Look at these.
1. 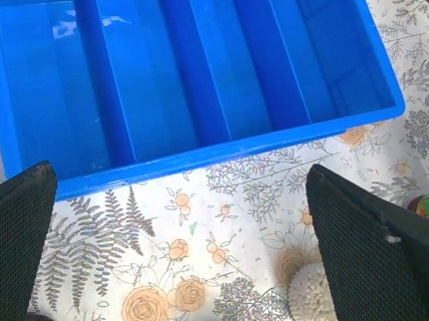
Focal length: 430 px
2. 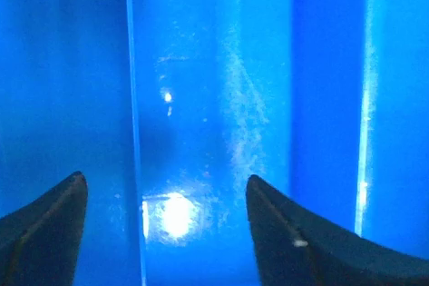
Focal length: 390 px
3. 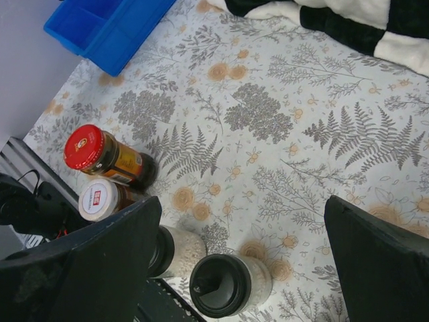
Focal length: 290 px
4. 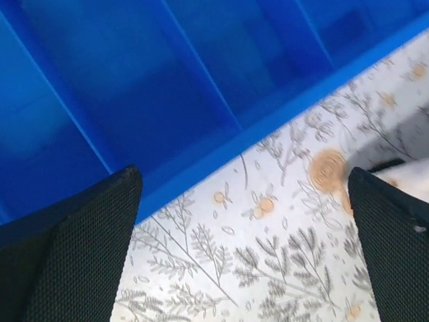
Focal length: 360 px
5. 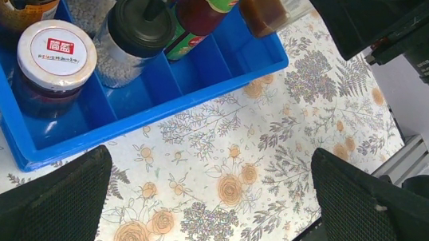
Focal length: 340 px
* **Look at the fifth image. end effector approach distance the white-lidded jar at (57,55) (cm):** 13.3
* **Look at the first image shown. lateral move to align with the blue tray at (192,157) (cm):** right 0.5
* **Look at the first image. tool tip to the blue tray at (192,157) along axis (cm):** 10.1
